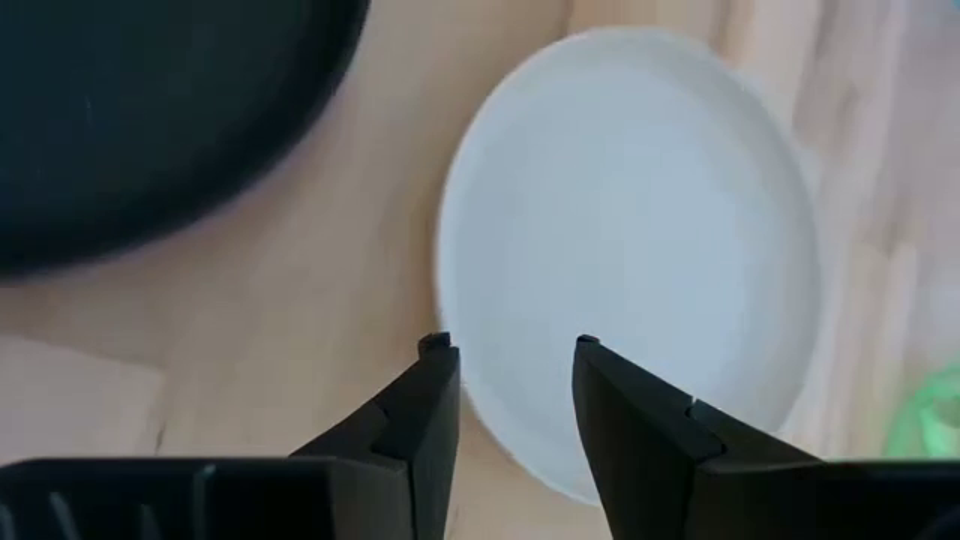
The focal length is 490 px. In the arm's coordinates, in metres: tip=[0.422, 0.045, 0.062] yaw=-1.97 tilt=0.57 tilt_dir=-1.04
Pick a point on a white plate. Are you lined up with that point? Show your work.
White plate: at (627, 234)
Spot straight below the gripper: (435, 340)
Gap right in the image ≈ 0.084 m
Gap up in the image ≈ 0.044 m
Image right, in the arm's axes = (cos(yaw), sin(yaw)) = (cos(-1.97), sin(-1.97)) = (-0.389, -0.921)
Image up, in the arm's axes = (-sin(yaw), cos(yaw)) = (0.921, -0.389)
Move = gap right × image right + gap up × image up = 0.084 × (-0.389, -0.921) + 0.044 × (0.921, -0.389) = (0.008, -0.094) m
New position = tip + move = (0.422, 0.045) + (0.008, -0.094) = (0.430, -0.049) m
Length of the move = √(0.008² + (-0.094)²) = 0.094 m
Lined up (within 0.02 m)? 0.094 ≥ 0.02, so no
